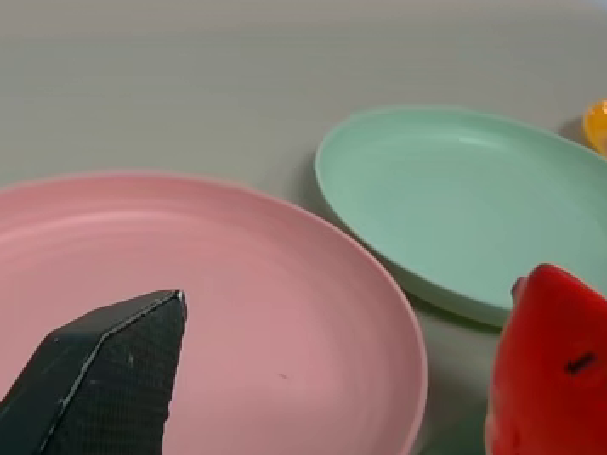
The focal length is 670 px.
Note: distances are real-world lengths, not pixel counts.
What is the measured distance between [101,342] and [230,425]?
0.153 m

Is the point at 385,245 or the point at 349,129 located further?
the point at 349,129

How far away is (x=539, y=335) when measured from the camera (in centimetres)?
18.0

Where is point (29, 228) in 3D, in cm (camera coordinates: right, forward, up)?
(-11.2, 28.3, -0.1)

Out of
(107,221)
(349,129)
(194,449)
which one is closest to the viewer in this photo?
(194,449)

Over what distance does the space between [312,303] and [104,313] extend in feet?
0.606

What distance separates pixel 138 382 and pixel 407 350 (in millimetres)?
161

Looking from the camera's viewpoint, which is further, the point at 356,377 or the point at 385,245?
the point at 385,245

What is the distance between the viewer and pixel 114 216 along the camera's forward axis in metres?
0.300

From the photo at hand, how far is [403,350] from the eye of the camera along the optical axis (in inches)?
9.23

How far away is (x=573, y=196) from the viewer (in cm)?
37.7

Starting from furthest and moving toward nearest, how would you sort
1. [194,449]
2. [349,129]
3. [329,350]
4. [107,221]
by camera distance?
[349,129] > [107,221] > [329,350] > [194,449]

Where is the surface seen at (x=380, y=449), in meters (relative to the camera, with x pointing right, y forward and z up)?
(0.024, 0.204, -0.069)

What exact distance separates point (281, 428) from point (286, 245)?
0.311ft

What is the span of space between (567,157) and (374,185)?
132 millimetres

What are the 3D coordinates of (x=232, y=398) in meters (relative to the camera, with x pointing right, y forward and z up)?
(-0.024, 0.231, -0.059)

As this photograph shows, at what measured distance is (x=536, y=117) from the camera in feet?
1.581

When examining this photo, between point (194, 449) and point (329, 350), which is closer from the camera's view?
point (194, 449)

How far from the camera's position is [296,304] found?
270 mm

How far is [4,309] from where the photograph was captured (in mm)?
249

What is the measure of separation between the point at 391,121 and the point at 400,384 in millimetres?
216

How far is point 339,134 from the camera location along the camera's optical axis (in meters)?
0.369

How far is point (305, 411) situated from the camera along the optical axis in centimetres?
22.8
